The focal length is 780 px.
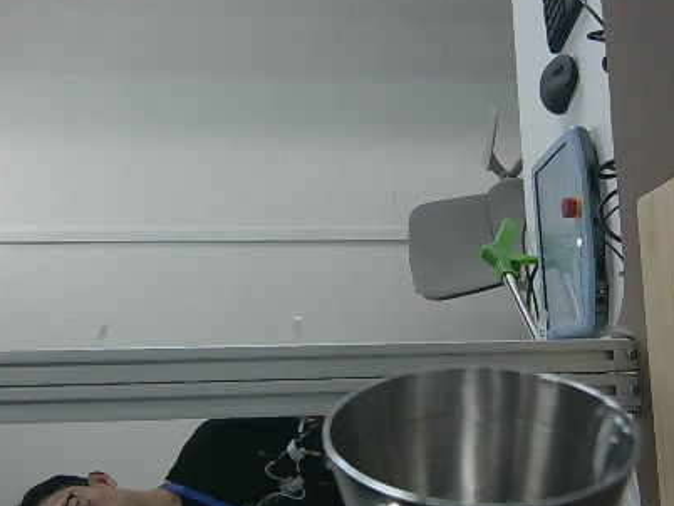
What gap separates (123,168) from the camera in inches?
106.25

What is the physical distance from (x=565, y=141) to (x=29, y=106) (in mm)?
2142

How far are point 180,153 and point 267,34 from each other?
1.718ft

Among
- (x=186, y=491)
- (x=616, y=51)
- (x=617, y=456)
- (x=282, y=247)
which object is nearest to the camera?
(x=617, y=456)

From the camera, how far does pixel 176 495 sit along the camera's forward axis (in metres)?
1.67

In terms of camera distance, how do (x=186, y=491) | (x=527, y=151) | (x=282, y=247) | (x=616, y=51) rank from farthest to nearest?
(x=282, y=247), (x=186, y=491), (x=527, y=151), (x=616, y=51)

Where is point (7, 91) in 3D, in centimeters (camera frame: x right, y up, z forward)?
(-109.5, 54.0, 274.2)

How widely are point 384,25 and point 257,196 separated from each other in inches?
30.39

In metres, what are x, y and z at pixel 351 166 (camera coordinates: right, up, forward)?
(0.051, 0.299, 2.718)

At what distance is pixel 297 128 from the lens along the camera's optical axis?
2.74 metres

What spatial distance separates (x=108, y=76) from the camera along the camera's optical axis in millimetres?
2758

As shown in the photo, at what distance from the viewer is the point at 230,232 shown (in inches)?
104.62

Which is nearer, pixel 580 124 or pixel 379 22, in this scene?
pixel 580 124

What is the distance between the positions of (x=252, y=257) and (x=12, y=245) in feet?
2.52

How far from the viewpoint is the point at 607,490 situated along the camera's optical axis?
162 mm

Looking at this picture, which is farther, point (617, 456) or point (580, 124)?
point (580, 124)

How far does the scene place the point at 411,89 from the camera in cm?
277.5

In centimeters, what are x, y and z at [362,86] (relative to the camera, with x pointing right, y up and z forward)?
(9.3, 58.8, 277.3)

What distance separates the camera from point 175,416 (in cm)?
67.2

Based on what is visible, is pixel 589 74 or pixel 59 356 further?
pixel 589 74

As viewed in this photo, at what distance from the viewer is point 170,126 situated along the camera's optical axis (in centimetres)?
273.0

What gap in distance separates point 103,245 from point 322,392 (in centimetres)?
211.9

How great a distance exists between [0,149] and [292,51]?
40.31 inches
